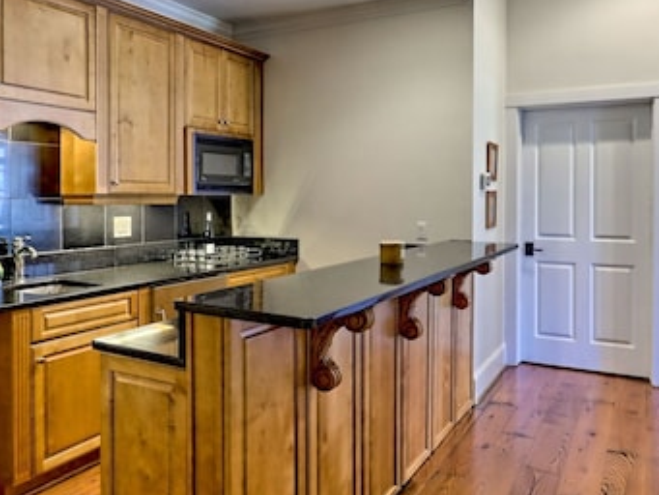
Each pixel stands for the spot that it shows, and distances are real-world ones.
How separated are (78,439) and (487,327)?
264 centimetres

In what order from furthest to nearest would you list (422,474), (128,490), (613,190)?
(613,190) → (422,474) → (128,490)

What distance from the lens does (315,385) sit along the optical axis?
1.89 meters

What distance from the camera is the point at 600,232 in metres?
4.49

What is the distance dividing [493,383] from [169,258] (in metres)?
2.37

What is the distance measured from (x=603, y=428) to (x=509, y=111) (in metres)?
2.27

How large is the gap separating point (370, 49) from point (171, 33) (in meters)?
1.31

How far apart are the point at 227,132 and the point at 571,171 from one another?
97.7 inches

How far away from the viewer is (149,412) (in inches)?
68.8

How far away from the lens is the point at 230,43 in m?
4.25

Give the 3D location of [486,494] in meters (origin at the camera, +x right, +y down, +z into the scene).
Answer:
(0.68, 1.07, 2.73)

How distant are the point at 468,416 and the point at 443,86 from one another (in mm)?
2023

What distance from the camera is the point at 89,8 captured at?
325cm

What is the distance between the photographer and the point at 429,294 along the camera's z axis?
289 centimetres

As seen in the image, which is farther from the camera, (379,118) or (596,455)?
(379,118)

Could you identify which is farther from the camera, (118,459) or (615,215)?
(615,215)

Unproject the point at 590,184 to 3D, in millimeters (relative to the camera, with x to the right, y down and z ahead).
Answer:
(1863, -450, 4497)

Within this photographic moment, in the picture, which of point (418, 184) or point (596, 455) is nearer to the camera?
point (596, 455)

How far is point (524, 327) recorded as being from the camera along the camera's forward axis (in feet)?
15.6

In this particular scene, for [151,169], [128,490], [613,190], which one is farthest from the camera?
[613,190]

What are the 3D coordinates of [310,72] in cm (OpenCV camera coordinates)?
(-14, -125, 444)

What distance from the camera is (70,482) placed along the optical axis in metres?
2.87

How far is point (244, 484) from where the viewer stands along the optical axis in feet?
5.49
